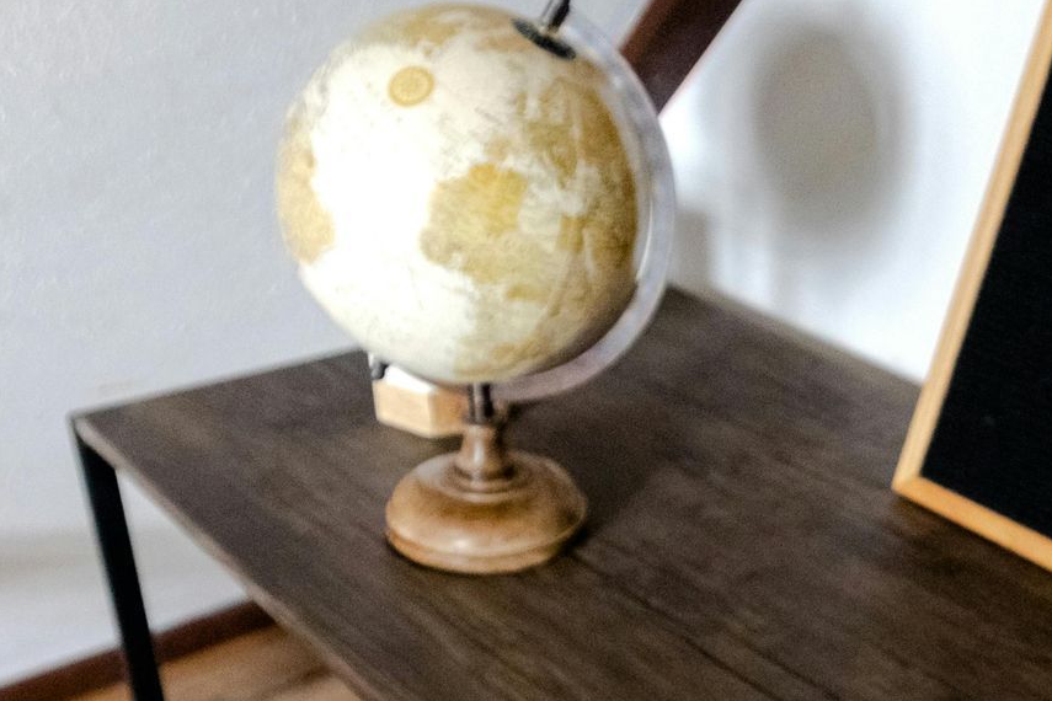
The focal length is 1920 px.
**is the world globe sphere closer than 57 cm to the camera**
no

**please estimate depth for point (540, 219)
Report lengths in centimetres. Roughly is fine.**
97 cm

**what's the real distance point (485, 547) to the world globe sphere located at (466, 192)
Report lengths in centimetres. Roughly is fine.**
20 cm

**Distance, point (411, 111) to point (540, 219)? Report lengths in centimetres. Roughly is fine.**
8 cm

